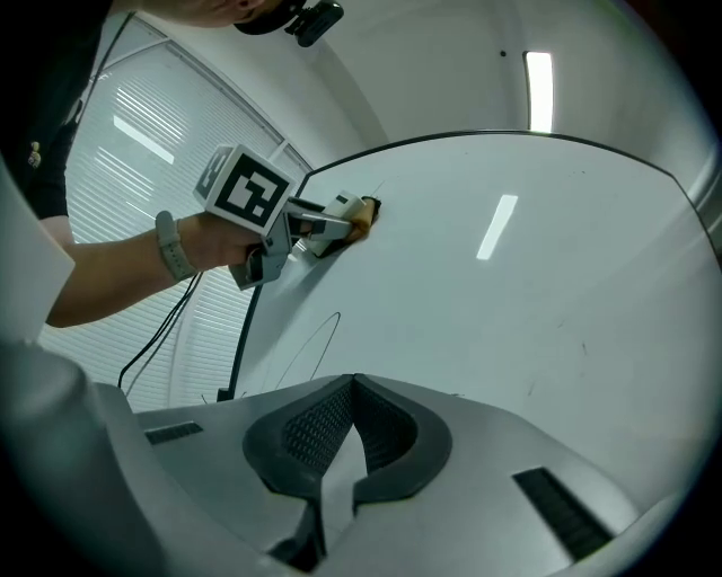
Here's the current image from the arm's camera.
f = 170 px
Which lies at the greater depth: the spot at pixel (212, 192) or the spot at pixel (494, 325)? the spot at pixel (494, 325)
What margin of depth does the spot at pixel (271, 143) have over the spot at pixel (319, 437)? 713 millimeters
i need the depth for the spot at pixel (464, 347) 145 millimeters
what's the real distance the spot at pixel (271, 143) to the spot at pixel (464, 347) 1298 millimeters
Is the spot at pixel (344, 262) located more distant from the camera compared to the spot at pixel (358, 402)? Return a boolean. true
